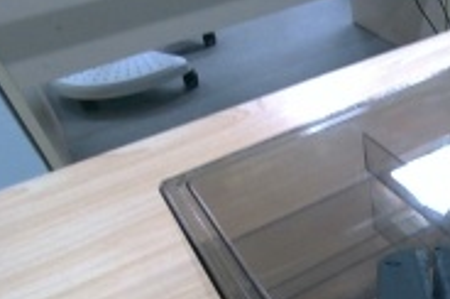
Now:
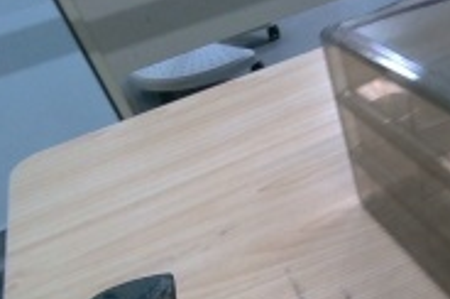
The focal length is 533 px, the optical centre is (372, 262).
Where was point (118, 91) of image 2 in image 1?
[26, 107]
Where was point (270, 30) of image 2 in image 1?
[205, 37]
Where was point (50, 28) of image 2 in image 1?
out of view
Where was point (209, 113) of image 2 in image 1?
[76, 200]
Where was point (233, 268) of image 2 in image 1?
out of view
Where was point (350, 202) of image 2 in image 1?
out of view
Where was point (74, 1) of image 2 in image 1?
out of view
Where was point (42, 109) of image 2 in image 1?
out of view
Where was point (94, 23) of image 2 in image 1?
out of view
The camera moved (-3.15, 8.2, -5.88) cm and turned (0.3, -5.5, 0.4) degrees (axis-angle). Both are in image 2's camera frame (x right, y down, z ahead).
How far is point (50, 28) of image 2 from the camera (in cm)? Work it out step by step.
In image 1: out of view, so can't triangulate
Depth by eye ~ 113.3 cm
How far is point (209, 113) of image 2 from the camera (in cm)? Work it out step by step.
In image 1: (76, 200)
Lens distortion: small
With the camera's turn undone = (76, 200) rotated by (-0.3, 5.5, -0.4) degrees = (139, 207)
Shift in y = 207 - 113 = 94 px
Pixels from centre = 207 - 262 = -55 px
Depth = (focal length * move down - pixels from centre * move ahead) / shift = (533 * 8.2 - (-55) * (-5.88)) / 94 = (4370.6 - 323.4) / 94 = 4047.2 / 94 = 43.1 cm
